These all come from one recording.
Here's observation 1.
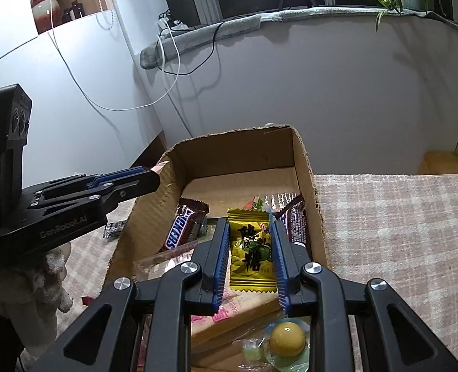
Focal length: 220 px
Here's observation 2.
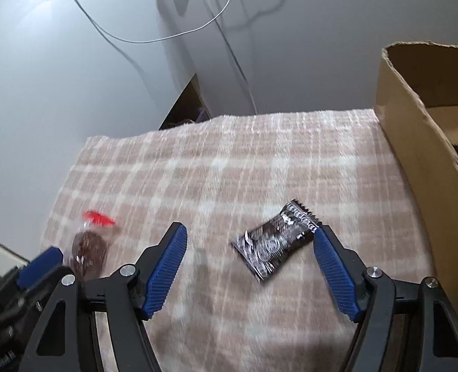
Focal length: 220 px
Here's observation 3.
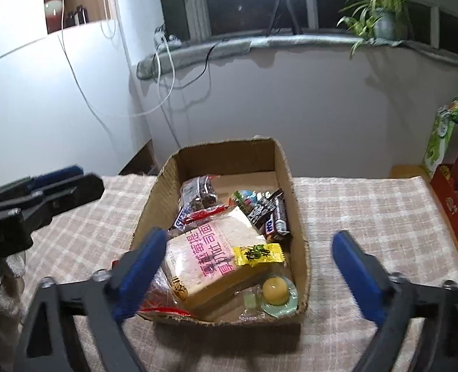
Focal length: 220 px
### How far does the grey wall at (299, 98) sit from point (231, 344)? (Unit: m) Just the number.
0.631

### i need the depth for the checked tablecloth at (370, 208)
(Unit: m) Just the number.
0.254

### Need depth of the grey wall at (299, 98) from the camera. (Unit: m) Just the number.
0.597

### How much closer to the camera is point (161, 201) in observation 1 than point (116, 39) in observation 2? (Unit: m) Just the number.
0.064

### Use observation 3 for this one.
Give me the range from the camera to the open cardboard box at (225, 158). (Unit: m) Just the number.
0.346

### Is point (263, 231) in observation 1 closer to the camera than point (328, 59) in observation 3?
yes

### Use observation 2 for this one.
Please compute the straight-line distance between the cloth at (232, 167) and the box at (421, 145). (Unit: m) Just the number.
0.127

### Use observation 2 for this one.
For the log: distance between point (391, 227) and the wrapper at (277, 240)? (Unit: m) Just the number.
0.069

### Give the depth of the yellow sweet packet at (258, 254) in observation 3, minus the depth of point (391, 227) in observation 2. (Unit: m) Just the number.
0.095

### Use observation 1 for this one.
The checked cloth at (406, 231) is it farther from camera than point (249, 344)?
yes

